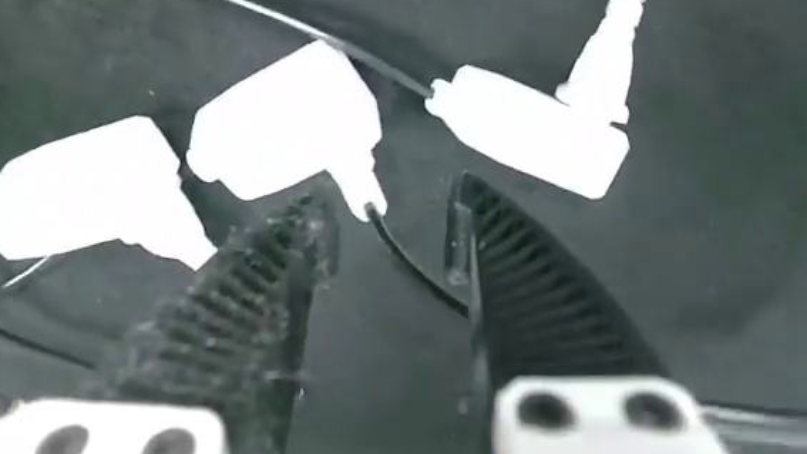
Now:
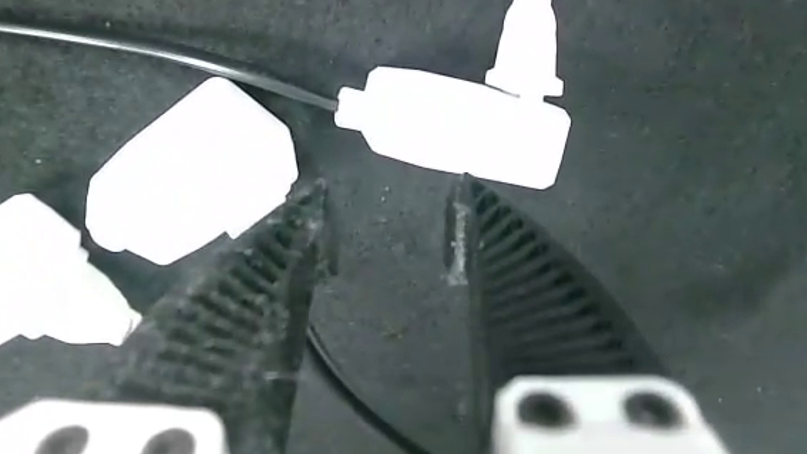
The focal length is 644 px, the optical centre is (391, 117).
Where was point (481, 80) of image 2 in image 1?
[553, 92]
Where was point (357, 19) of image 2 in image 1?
[459, 18]
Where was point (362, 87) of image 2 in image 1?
[450, 80]
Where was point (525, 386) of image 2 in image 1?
on the gripper
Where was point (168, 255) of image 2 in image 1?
[250, 193]
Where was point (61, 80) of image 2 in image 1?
[193, 26]
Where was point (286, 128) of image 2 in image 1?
[374, 100]
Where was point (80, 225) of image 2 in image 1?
[181, 153]
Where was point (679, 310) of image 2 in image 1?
[683, 325]
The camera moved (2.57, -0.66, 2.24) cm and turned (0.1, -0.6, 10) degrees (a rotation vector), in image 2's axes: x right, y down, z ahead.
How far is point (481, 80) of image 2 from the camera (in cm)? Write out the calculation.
Same point in image 1: (553, 92)
Lens distortion: small
Corrected for the turn = (553, 92) rotated by (-0.1, 0.6, -10) degrees = (553, 65)
Parallax in x = 553 - 481 = 72 px
Pixels from centre = 553 - 391 = 162 px
Depth = (focal length × move right - pixels from centre × move ahead) / parallax = (644 × 2.57 - 162 × 2.24) / 72 = (1655.08 - 362.88) / 72 = 1292.2 / 72 = 17.9 cm
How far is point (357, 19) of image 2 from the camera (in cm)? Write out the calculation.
Same point in image 1: (459, 18)
Lens distortion: small
Corrected for the turn = (459, 18) rotated by (-0.1, 0.6, -10) degrees = (448, 8)
Parallax in x = 448 - 357 = 91 px
Pixels from centre = 448 - 391 = 57 px
Depth = (focal length × move right - pixels from centre × move ahead) / parallax = (644 × 2.57 - 57 × 2.24) / 91 = (1655.08 - 127.68) / 91 = 1527.4 / 91 = 16.8 cm
